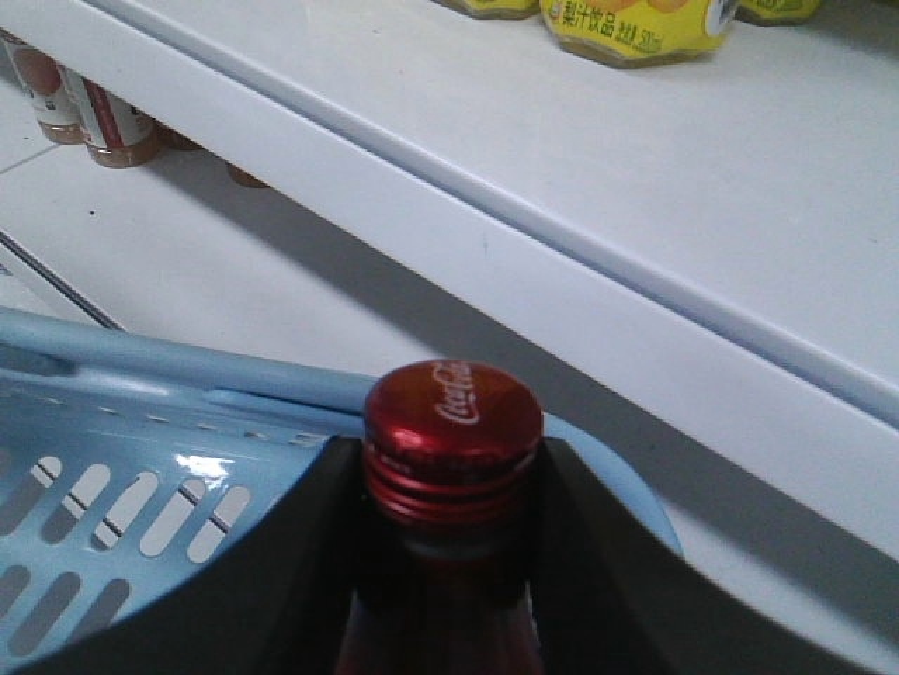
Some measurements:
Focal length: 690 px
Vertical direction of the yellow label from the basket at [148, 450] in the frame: up
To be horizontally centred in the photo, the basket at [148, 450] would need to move right.
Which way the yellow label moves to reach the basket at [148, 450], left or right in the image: left.
